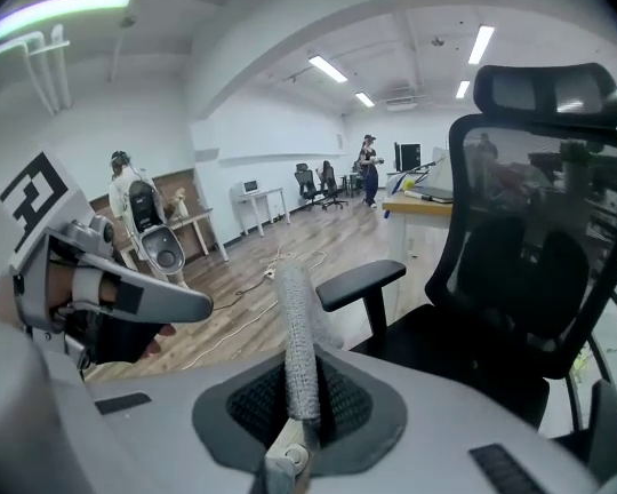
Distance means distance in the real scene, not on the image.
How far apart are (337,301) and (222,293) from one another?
156.5cm

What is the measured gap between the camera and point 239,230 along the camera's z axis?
309.3 centimetres

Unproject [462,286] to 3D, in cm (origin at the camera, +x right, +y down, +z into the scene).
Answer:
(41.2, 9.7, 36.3)

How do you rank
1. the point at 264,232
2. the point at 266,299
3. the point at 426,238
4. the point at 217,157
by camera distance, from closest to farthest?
1. the point at 266,299
2. the point at 426,238
3. the point at 217,157
4. the point at 264,232

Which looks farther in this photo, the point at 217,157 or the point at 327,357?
the point at 217,157

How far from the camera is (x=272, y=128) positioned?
3.309 metres

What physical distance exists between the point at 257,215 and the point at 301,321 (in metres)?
3.030

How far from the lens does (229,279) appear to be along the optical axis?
178.8 centimetres

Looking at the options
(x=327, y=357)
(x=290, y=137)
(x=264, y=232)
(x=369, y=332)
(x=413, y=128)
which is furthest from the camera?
(x=413, y=128)

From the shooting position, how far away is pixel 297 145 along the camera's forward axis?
396.3 cm

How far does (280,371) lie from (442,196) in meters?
0.629

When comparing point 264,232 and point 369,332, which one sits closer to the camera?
point 369,332

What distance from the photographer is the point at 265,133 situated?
10.488 ft

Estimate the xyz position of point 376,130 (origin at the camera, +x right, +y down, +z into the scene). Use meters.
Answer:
(2.225, -3.864, 4.972)

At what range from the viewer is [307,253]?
206.3 cm

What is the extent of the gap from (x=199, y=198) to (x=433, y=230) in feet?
11.661

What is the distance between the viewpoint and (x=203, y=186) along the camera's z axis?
2.459 meters

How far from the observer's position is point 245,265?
2042mm

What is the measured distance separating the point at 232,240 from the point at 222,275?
122.8 cm

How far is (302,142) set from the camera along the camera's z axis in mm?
4063

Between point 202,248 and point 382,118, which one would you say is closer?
point 202,248

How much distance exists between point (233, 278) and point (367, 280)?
5.736 feet

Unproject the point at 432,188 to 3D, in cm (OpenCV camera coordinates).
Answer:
(49.6, -24.5, 59.5)
